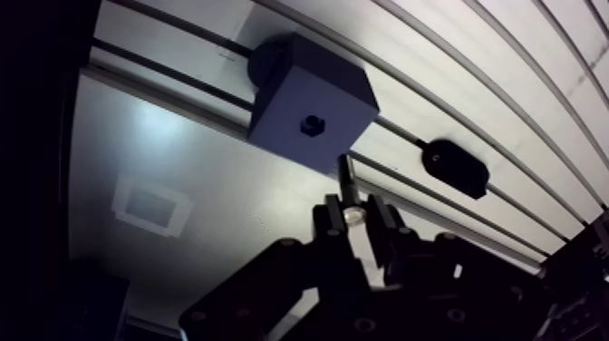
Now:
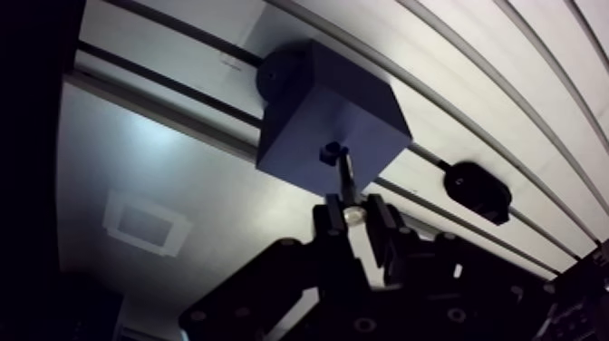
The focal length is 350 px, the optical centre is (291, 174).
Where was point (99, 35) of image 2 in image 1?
[111, 33]
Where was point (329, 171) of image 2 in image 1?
[310, 142]
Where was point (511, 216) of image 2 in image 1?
[489, 191]
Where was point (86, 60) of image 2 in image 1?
[100, 55]
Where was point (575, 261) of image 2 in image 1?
[563, 243]
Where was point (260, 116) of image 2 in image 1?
[252, 101]
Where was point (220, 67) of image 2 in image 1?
[216, 58]
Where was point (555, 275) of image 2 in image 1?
[544, 257]
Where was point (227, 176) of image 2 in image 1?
[225, 156]
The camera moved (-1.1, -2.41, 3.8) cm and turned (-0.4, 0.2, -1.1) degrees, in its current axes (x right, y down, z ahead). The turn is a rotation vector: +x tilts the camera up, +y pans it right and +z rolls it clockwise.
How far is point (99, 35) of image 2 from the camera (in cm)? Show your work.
Same point in image 1: (111, 33)
Lens distortion: too large to triangulate
Depth by eye ≈ 22.9 cm
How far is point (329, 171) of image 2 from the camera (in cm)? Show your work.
Same point in image 1: (310, 142)
Lens distortion: small
Corrected for the turn = (310, 142) rotated by (0.4, -0.2, 1.1) degrees = (309, 140)
Disparity in y = 140 - 171 = -31 px
Pixels from centre = 140 - 174 = -34 px
Depth = (focal length × move down - pixels from centre × move ahead) / disparity = (350 × (-2.41) - (-34) × 3.8) / (-31) = (-843.5 - (-129.2)) / (-31) = -714.3 / (-31) = 23.0 cm
